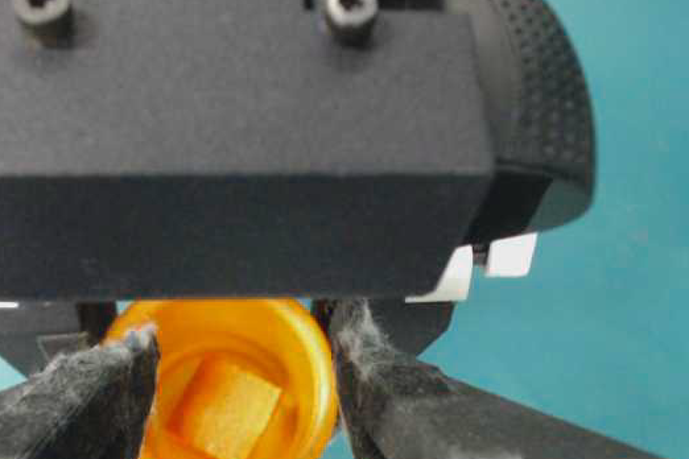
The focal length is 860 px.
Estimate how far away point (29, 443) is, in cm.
9.6
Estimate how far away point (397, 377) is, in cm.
12.6
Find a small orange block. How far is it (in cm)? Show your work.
Pixel: (229, 402)
Opposite edges: (203, 452), (245, 371)
Size in the image = sqrt((245 - 203)**2 + (452 - 371)**2) = 91 px
True size ~ 2.3 cm
Distance from the camera = focal length * true size / size in the image = 860 * 2.3 / 91 = 21.7 cm
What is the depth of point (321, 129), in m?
0.069
